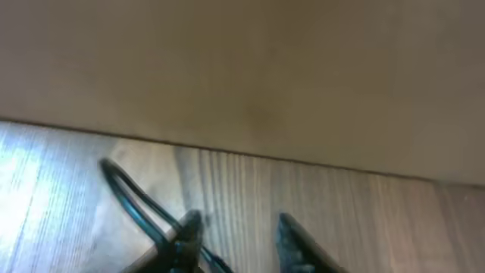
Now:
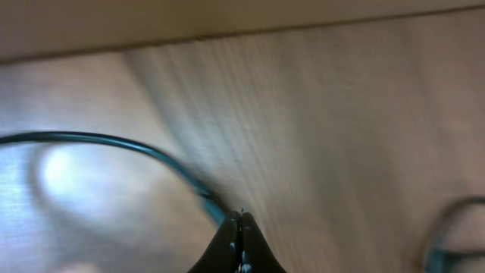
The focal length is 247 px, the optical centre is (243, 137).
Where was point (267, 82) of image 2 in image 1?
[260, 193]
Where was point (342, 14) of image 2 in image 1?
[322, 162]
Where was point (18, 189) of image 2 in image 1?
[81, 217]
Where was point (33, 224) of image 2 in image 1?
[79, 244]
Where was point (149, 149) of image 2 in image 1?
[169, 216]
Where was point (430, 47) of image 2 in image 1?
[382, 200]
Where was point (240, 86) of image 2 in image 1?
[241, 191]
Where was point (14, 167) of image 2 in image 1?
[85, 202]
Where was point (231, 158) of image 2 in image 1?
[220, 239]
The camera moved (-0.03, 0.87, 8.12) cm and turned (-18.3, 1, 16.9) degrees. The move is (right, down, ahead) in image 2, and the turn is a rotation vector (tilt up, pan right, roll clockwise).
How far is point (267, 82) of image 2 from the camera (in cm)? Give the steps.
Match in image 1: (260, 193)
Lens distortion: small
Without the rotation = (260, 193) rotated by (18.3, -1, -16.9) degrees = (259, 108)
Parallax in y = 108 - 82 = 26 px
Pixels from centre = 108 - 137 = -29 px
Depth = (focal length * move down - pixels from centre * move ahead) / parallax = (247 * 0.87 - (-29) * 8.12) / 26 = (214.89 - (-235.48)) / 26 = 450.37 / 26 = 17.3 cm
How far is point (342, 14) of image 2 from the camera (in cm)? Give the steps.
Match in image 1: (322, 162)
Lens distortion: small
Without the rotation = (322, 162) rotated by (18.3, -1, -16.9) degrees = (312, 59)
Parallax in y = 59 - 14 = 45 px
Pixels from centre = 59 - 137 = -78 px
Depth = (focal length * move down - pixels from centre * move ahead) / parallax = (247 * 0.87 - (-78) * 8.12) / 45 = (214.89 - (-633.36)) / 45 = 848.25 / 45 = 18.9 cm
